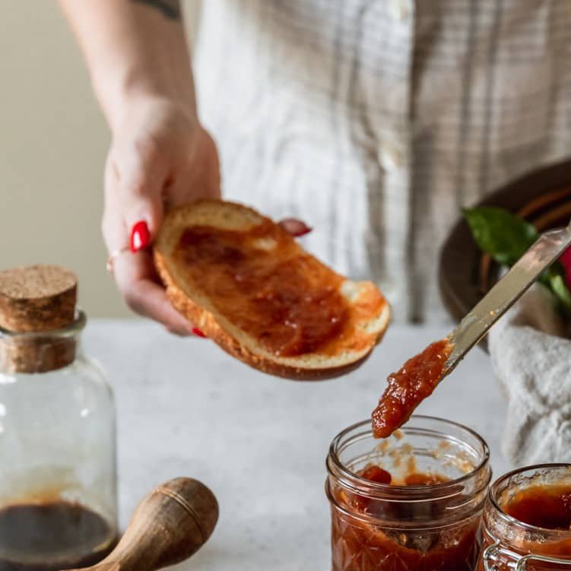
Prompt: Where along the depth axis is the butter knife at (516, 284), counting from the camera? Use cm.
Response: 83.6 centimetres

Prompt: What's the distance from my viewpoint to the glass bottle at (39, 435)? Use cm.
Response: 94.1 centimetres

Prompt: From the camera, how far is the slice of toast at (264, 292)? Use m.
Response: 0.998 metres

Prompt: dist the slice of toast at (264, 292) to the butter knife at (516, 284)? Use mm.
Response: 195 millimetres

